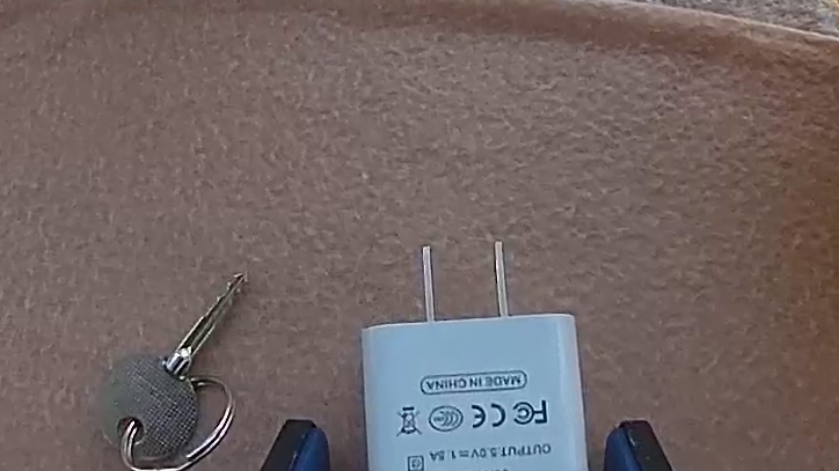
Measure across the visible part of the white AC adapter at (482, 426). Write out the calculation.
Actual size ≈ 3.4 cm
Edge pixels: (367, 434), (583, 419)
Apparent size = √((583 - 367)² + (434 - 419)²) = 217 px
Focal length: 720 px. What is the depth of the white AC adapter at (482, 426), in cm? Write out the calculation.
Depth = focal length · actual size / apparent size = 720 · 3.4 / 217 = 11.3 cm
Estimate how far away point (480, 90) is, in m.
0.155
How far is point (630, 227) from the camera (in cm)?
14.3
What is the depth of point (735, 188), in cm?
14.6
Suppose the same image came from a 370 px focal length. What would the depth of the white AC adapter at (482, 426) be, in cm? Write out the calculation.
Depth = focal length · actual size / apparent size = 370 · 3.4 / 217 = 5.8 cm
